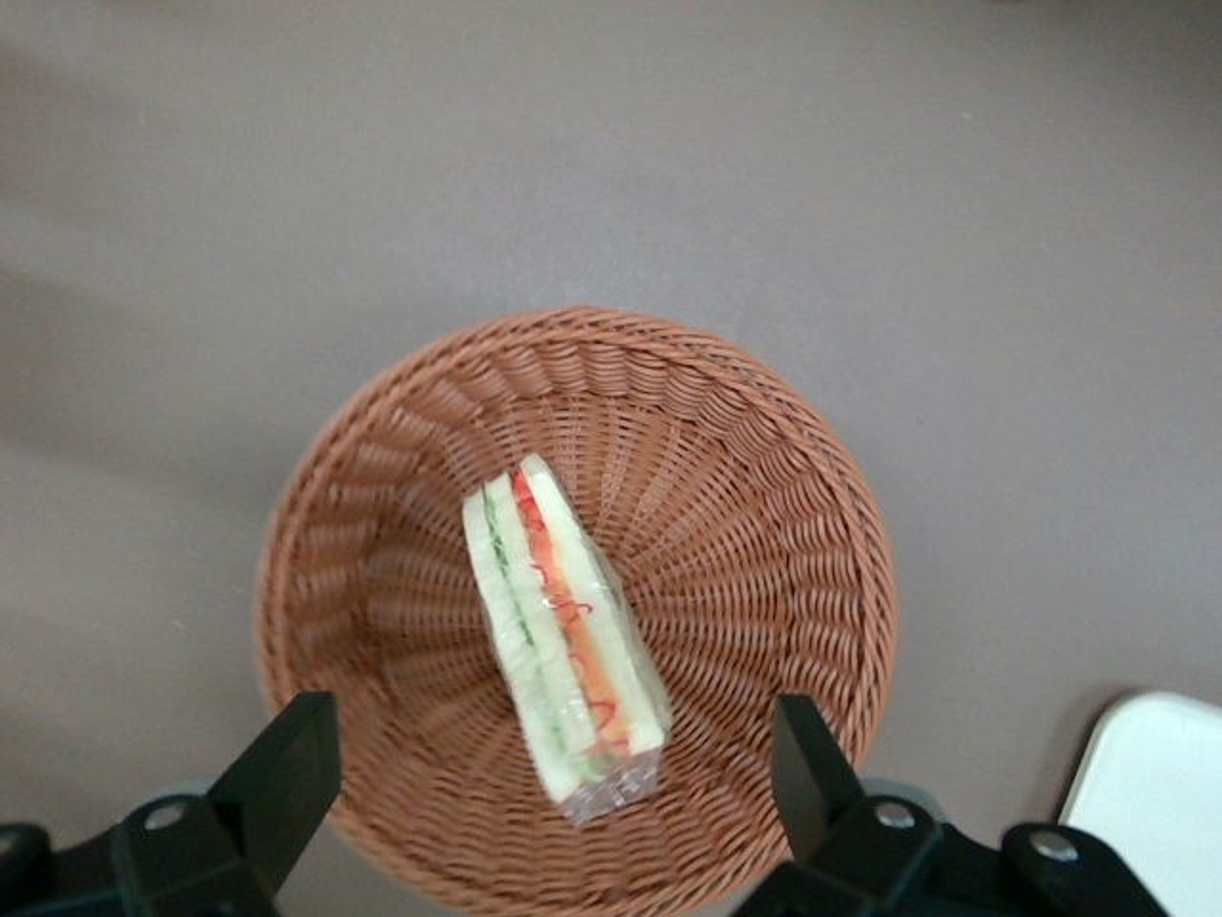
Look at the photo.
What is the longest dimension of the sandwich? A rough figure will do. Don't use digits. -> fifteen centimetres
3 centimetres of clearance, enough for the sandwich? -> no
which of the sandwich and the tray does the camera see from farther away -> the tray
